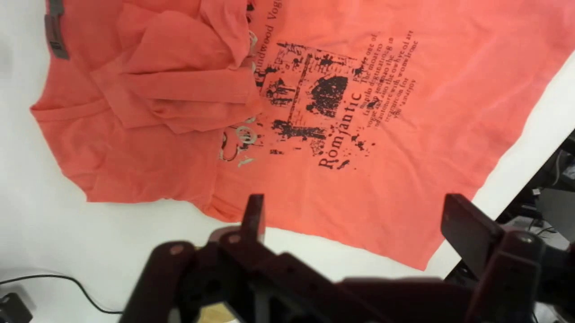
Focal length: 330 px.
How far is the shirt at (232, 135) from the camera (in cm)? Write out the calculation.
True size ~ 56.8 cm
Edge pixels: (43, 135), (519, 135)
Apparent size = 519 - 43 = 476 px
Distance from the camera = focal length * true size / apparent size = 330 * 56.8 / 476 = 39.4 cm
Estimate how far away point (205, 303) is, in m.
0.115
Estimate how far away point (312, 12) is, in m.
0.333
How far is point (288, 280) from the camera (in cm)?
8.8
